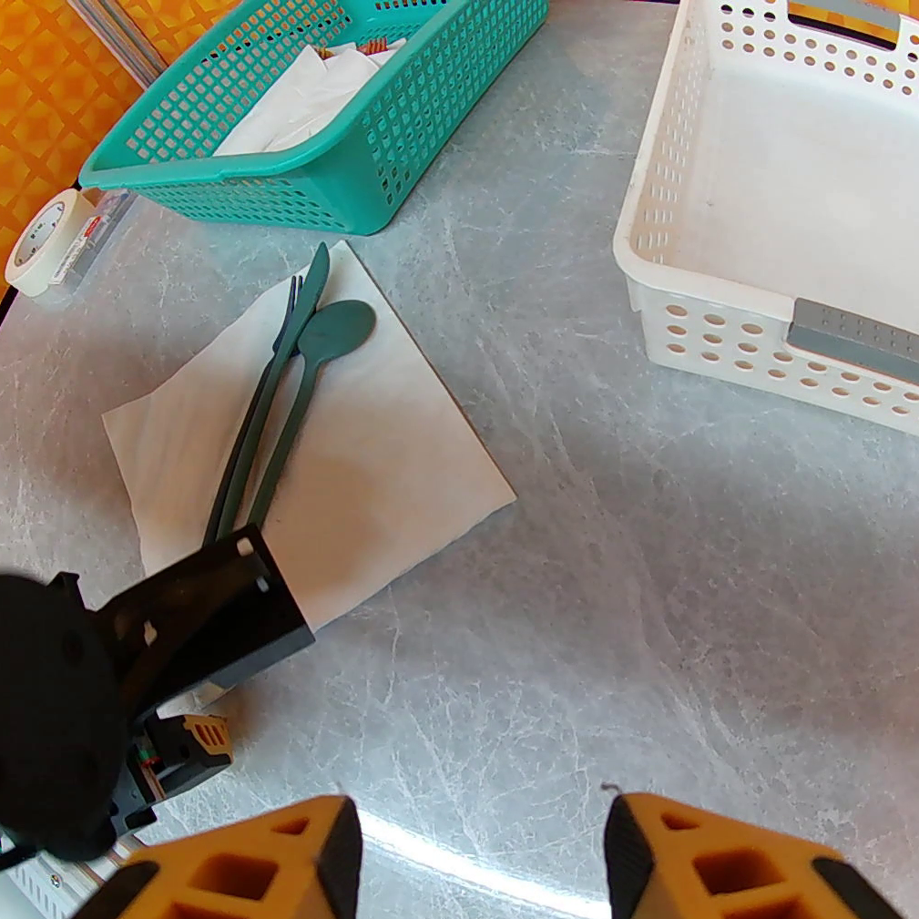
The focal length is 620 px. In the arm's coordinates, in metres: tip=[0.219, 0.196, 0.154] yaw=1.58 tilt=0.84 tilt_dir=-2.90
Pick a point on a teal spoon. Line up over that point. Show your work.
Teal spoon: at (342, 325)
Spot straight below the gripper: (573, 746)
Error right in the image ≈ -0.107 m
Error up in the image ≈ 0.208 m
Image right, in the arm's axes = (cos(yaw), sin(yaw)) = (cos(1.58), sin(1.58)) = (-0.009, 1.000)
Image up, in the arm's axes = (-sin(yaw), cos(yaw)) = (-1.000, -0.009)
Move = error right × image right + error up × image up = -0.107 × (-0.009, 1.000) + 0.208 × (-1.000, -0.009) = (-0.207, -0.109) m
Goal = tip + move = (0.219, 0.196) + (-0.207, -0.109) = (0.012, 0.087) m
Length of the move = √((-0.207)² + (-0.109)²) = 0.234 m
Already lined up (within 0.02 m)? 0.234 ≥ 0.02, so no
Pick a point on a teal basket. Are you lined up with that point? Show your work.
Teal basket: at (346, 179)
Spot straight below the gripper: (573, 746)
Error right in the image ≈ -0.087 m
Error up in the image ≈ 0.261 m
Image right, in the arm's axes = (cos(yaw), sin(yaw)) = (cos(1.58), sin(1.58)) = (-0.009, 1.000)
Image up, in the arm's axes = (-sin(yaw), cos(yaw)) = (-1.000, -0.009)
Move = error right × image right + error up × image up = -0.087 × (-0.009, 1.000) + 0.261 × (-1.000, -0.009) = (-0.260, -0.089) m
Goal = tip + move = (0.219, 0.196) + (-0.260, -0.089) = (-0.041, 0.107) m
Length of the move = √((-0.260)² + (-0.089)²) = 0.275 m
Lined up (within 0.02 m)? 0.275 ≥ 0.02, so no
